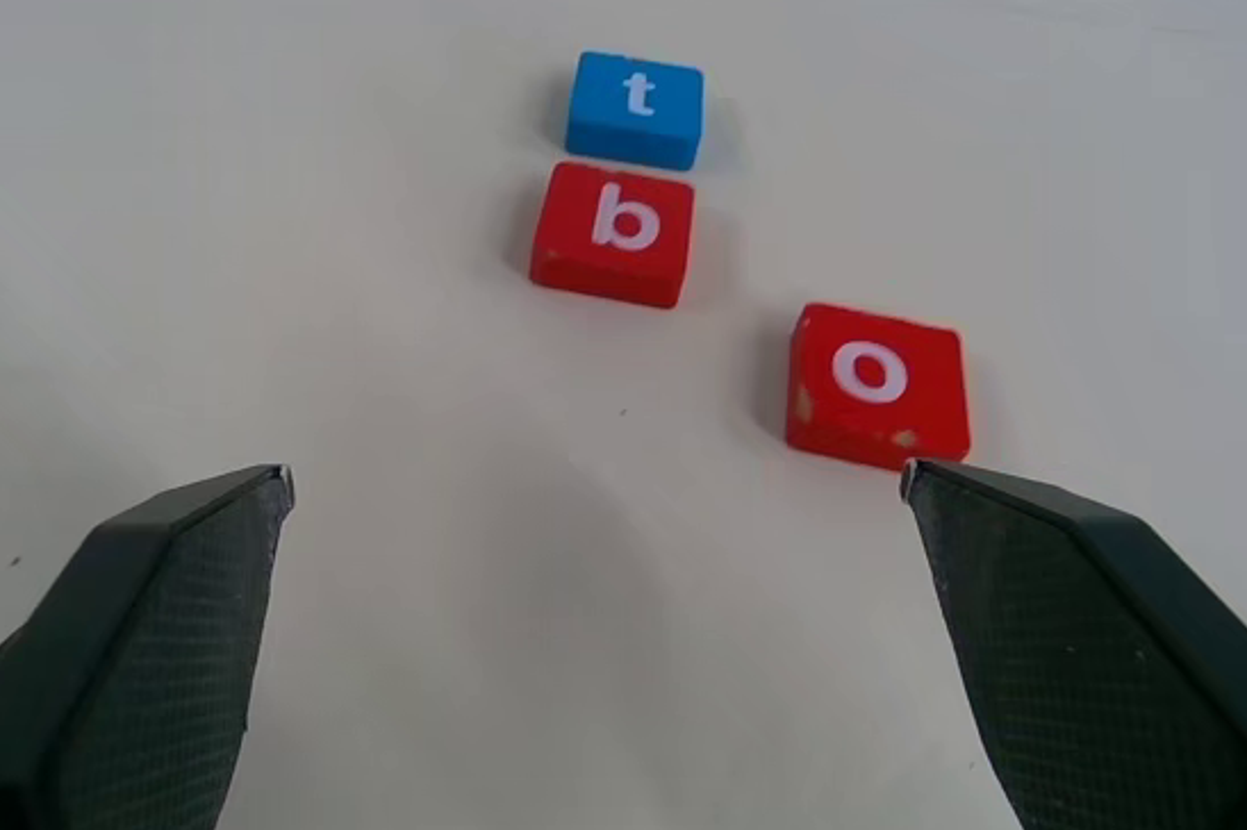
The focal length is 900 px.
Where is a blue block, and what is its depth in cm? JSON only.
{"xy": [638, 112], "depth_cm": 20.7}
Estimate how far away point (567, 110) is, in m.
0.22
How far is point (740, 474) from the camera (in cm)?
16.4
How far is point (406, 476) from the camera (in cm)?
15.6
